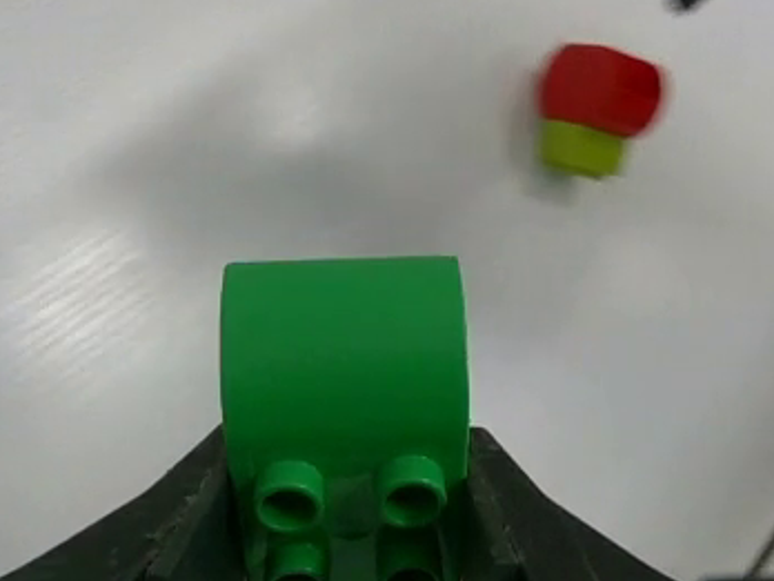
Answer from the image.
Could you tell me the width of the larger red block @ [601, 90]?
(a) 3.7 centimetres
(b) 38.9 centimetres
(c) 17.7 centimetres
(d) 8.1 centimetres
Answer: a
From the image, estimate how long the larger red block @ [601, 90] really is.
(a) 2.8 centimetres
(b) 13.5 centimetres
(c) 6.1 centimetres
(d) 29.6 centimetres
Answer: c
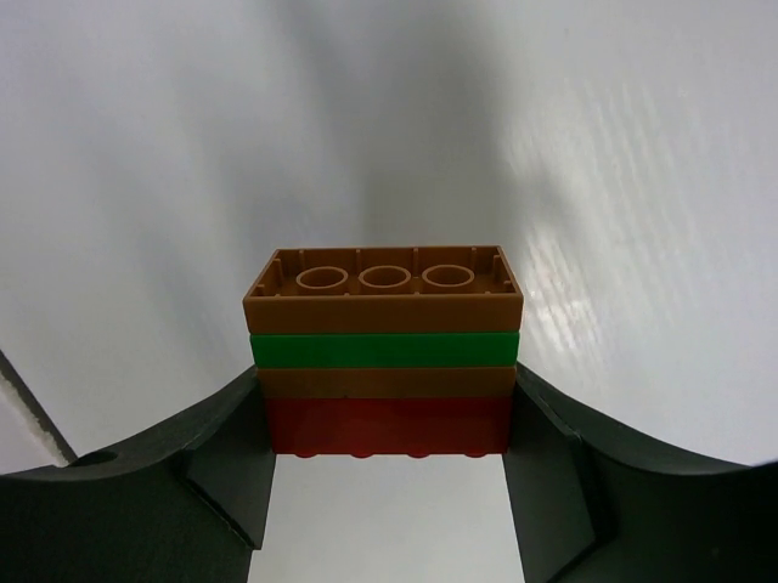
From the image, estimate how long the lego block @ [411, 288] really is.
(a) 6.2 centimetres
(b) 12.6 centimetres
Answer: a
